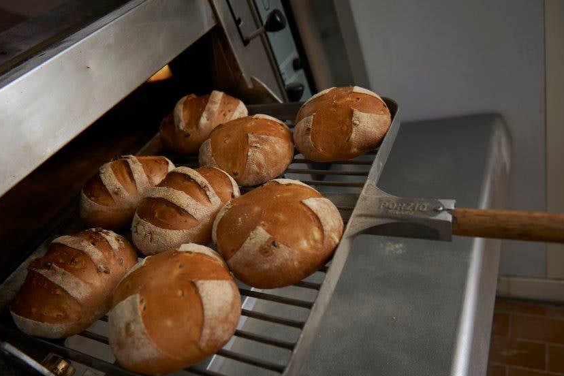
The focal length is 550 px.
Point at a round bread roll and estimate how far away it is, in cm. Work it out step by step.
Position in the image: (174, 310)
Endpoints: (116, 358), (225, 265)
Span in the image = √((225 - 116)² + (358 - 265)²) = 143 px
Physical span ≈ 12.5 cm
Depth = focal length · physical span / span in the image = 550 · 12.5 / 143 = 48.1 cm
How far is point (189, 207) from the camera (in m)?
0.582
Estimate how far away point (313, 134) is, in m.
0.651
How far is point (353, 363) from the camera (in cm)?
58.3
